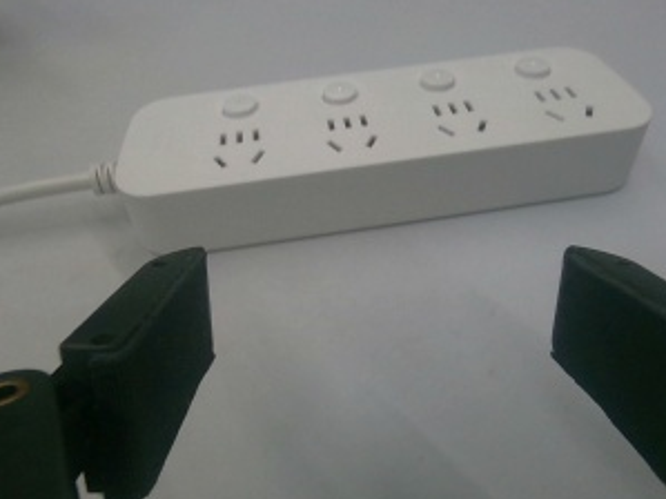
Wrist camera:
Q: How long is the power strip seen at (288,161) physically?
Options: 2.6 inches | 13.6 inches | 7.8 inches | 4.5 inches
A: 7.8 inches
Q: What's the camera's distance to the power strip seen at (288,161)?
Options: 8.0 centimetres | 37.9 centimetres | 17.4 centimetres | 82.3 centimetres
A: 17.4 centimetres
